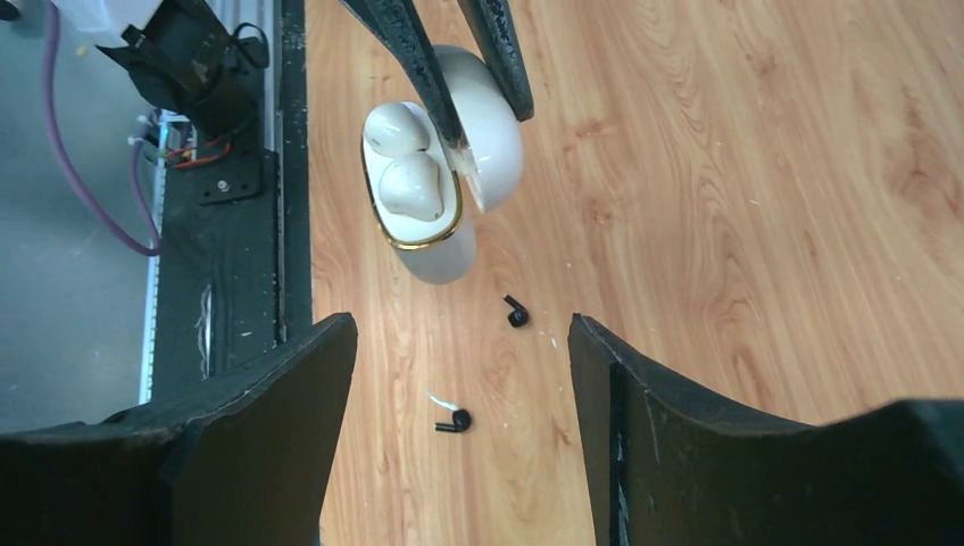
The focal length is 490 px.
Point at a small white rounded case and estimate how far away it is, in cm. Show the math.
Position in the image: (413, 167)
Edges: (381, 230), (506, 103)
Apparent size = √((506 - 381)² + (230 - 103)²) = 178 px
Real size ≈ 4.2 cm
Depth = focal length · real size / apparent size = 490 · 4.2 / 178 = 11.6 cm
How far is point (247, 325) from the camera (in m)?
0.45
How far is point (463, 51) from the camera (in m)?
0.12
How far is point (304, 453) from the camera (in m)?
0.11
